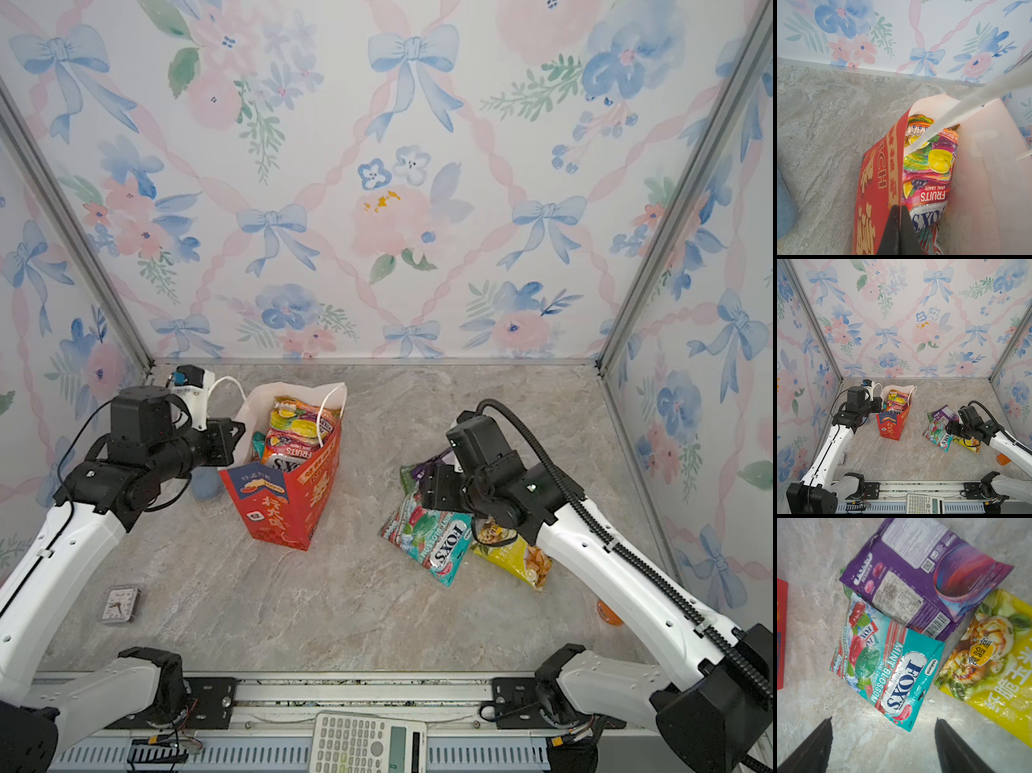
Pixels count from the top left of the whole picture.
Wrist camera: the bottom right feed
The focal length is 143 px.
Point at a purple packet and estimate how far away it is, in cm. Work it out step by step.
Pixel: (922, 580)
Edges: (867, 541), (974, 606)
Apparent size = sqrt((974 - 867)^2 + (606 - 541)^2) = 125 px
Actual size ≈ 15.6 cm
Distance from the camera = focal length * actual size / apparent size = 143 * 15.6 / 125 = 17.8 cm
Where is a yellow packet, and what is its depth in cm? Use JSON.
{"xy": [1022, 661], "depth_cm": 14.3}
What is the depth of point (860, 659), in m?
0.201
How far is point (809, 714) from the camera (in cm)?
28.4
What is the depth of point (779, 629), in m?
0.281
